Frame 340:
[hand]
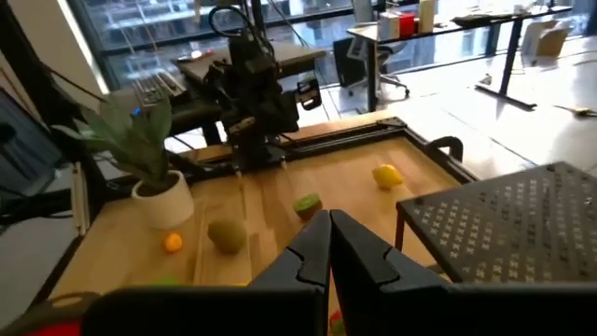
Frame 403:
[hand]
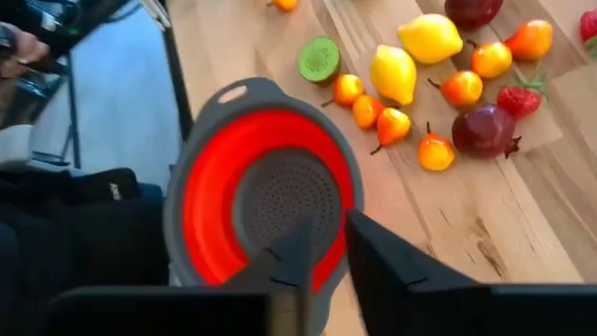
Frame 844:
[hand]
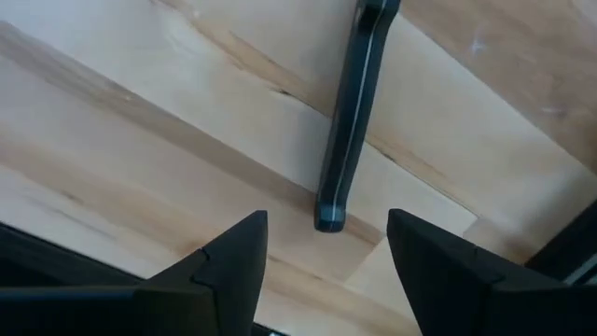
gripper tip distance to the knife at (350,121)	42 mm
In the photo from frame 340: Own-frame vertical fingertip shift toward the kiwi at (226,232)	down
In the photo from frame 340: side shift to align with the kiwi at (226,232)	137 mm to the left
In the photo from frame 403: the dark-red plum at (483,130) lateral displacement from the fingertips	133 mm to the right
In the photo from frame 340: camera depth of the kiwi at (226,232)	482 mm
